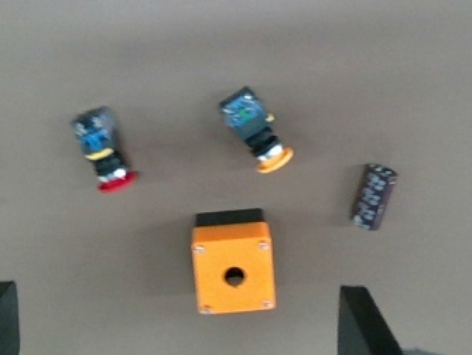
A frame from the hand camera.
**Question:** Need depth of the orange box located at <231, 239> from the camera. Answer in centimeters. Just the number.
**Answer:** 51.5

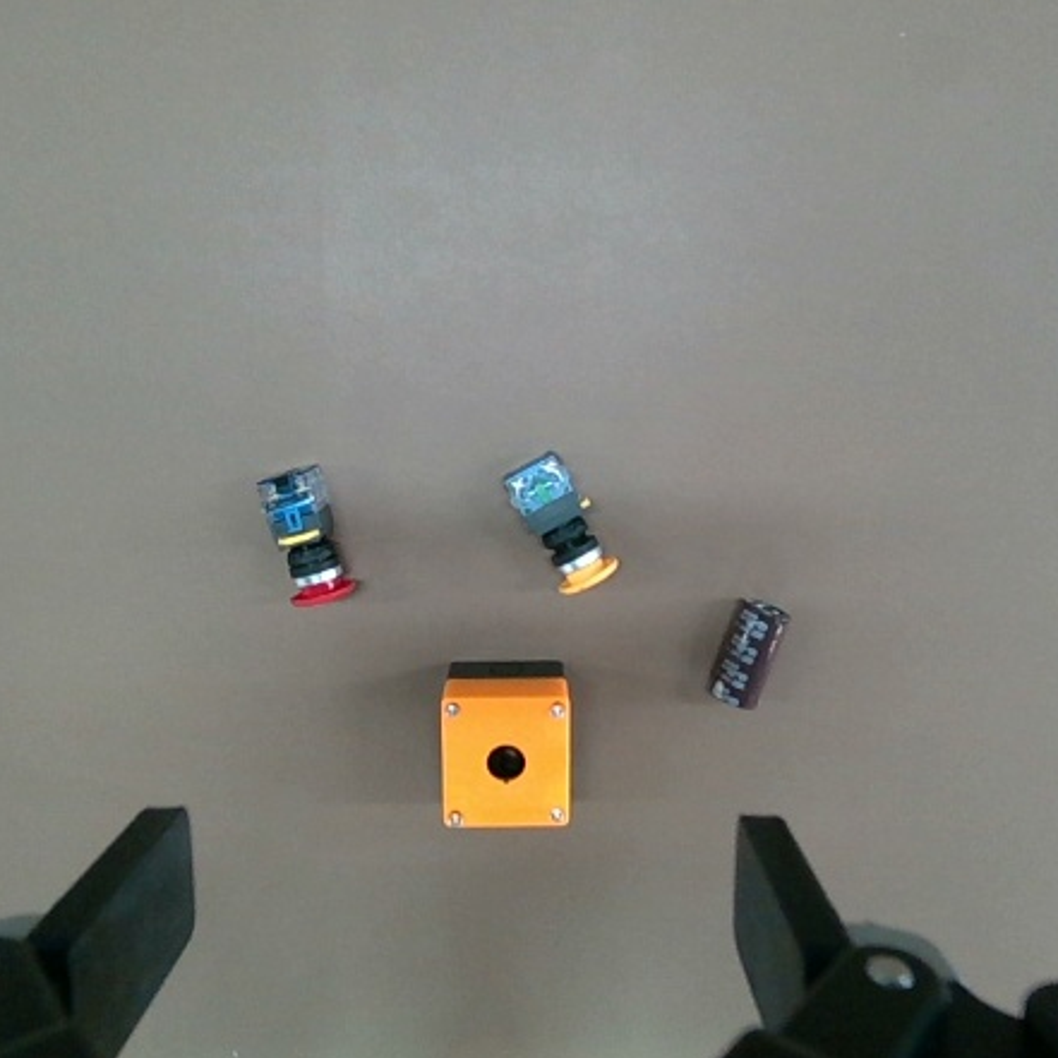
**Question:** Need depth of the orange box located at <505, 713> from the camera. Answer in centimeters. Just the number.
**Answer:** 52.1

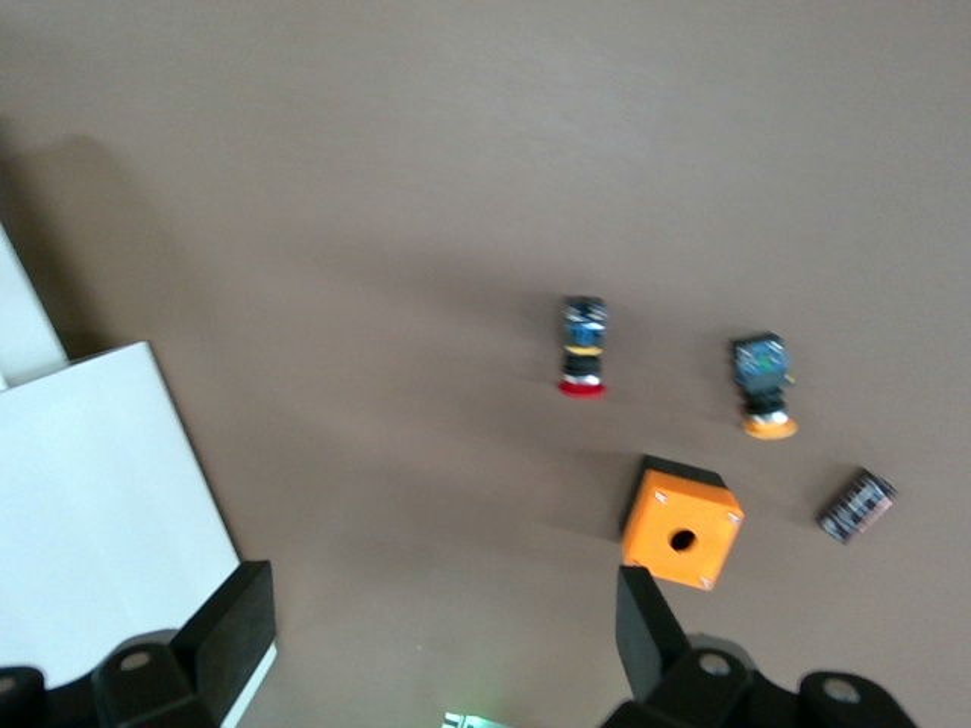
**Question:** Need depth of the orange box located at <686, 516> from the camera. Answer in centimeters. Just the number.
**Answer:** 46.5

